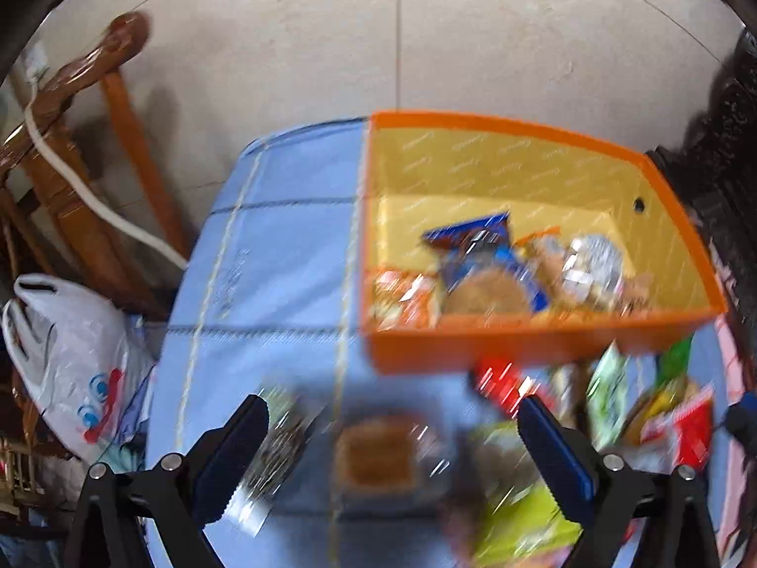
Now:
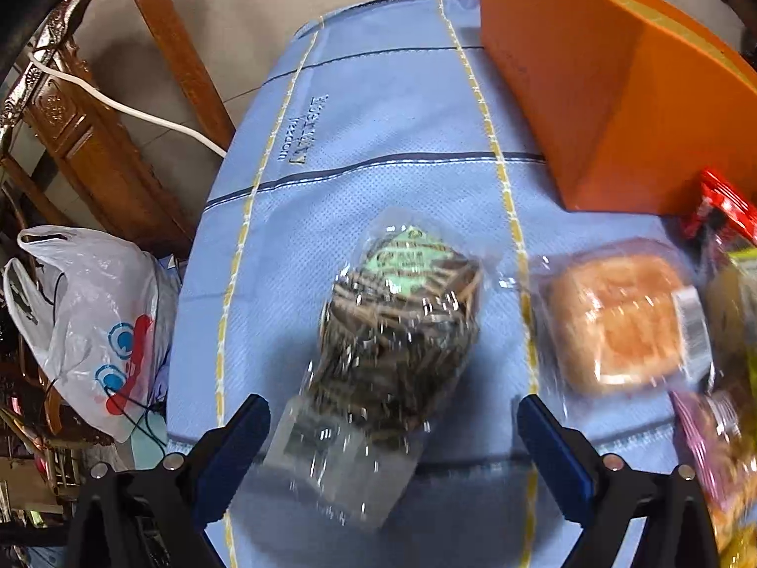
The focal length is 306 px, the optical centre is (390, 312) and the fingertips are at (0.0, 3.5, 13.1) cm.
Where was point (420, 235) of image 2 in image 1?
[280, 394]
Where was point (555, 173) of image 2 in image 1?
[374, 352]
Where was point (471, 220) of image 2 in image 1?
[315, 383]
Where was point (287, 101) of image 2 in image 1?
[223, 249]
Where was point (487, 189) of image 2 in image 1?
[330, 360]
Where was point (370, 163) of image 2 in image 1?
[265, 329]
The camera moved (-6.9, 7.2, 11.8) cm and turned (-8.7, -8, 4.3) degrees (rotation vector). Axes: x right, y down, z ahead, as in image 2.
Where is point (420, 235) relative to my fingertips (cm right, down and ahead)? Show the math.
Same point in image 1: (280, 394)
Lens distortion: too large to triangulate
Depth ≈ 13.7 cm
Right of the camera = (x - centre x) * depth / focal length = (420 - 390) * 13.7 / 306 = 1.3 cm
Down from the camera = (y - centre y) * depth / focal length = (235 - 312) * 13.7 / 306 = -3.4 cm
From the fingertips = (right, down, depth) - fingertips = (1.3, -3.4, 13.7) - (0.0, 3.5, 13.1) = (1.3, -6.9, 0.6) cm
Between the fingers? no
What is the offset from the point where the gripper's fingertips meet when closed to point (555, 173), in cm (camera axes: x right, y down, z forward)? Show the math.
Same point in image 1: (374, 352)
Lens distortion: too large to triangulate
Depth ≈ 14.1 cm
Right of the camera ≈ 9.3 cm
Down from the camera ≈ -7.8 cm
From the fingertips = (right, down, depth) - fingertips = (9.3, -7.8, 14.1) - (0.0, 3.5, 13.1) = (9.3, -11.3, 1.0) cm
Between the fingers? no
